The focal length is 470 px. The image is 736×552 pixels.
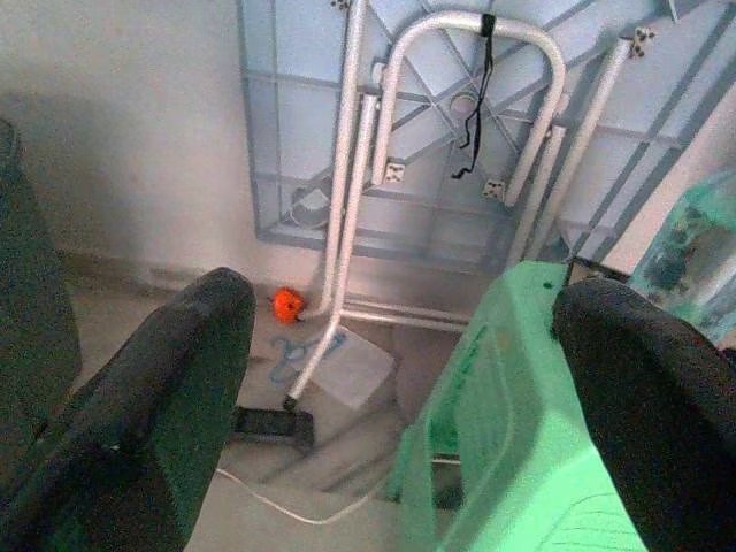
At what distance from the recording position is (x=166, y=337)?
6.9 centimetres

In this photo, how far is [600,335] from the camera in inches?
3.25

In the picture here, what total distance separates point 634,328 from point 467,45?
777 mm

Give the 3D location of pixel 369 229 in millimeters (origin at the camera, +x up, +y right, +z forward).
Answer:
(89, -1, 1013)

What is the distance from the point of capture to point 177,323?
0.235 ft

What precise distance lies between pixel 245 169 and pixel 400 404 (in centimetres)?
62.9

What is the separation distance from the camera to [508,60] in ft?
2.477

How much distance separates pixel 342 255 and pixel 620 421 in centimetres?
86.6

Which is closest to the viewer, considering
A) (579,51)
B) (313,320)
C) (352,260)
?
(579,51)

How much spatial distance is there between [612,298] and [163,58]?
1050mm

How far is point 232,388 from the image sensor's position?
8.5 centimetres

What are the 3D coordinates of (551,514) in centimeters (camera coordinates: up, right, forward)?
(-23.0, 17.1, 44.0)

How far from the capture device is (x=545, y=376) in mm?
435

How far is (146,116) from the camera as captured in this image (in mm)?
1005

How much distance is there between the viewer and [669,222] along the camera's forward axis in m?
0.355

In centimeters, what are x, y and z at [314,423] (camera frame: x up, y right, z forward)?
(-32.8, -11.9, 100.0)

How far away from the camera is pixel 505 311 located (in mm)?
532

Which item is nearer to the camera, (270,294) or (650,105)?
(650,105)

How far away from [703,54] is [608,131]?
16.4 centimetres

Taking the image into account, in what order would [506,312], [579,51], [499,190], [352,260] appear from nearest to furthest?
[506,312], [579,51], [499,190], [352,260]

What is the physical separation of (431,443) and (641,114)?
2.175ft

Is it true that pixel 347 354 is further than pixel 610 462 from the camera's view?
Yes

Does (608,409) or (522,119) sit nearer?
(608,409)
